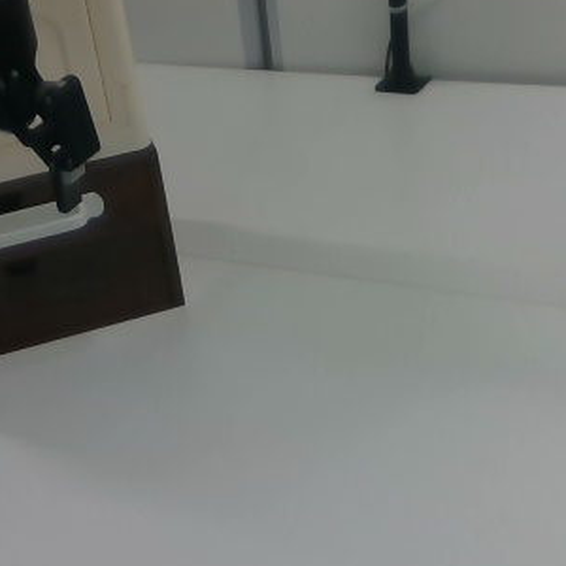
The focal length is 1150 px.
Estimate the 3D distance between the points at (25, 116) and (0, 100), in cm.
2.0
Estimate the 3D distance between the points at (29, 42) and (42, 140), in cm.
6.8
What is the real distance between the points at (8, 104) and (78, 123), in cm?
5.3
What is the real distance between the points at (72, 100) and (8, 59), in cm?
5.1
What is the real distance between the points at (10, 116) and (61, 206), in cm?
7.7
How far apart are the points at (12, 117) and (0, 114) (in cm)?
0.9
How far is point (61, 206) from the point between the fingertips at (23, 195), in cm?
4.9
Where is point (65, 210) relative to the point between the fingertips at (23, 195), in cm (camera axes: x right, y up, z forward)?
3.7, -1.5, -3.1
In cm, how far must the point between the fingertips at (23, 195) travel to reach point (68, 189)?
5.8
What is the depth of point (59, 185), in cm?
83.5
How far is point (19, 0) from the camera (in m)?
0.77
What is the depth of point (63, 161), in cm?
82.1
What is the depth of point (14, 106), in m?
0.81
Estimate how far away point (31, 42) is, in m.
0.79
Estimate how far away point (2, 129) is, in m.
0.83
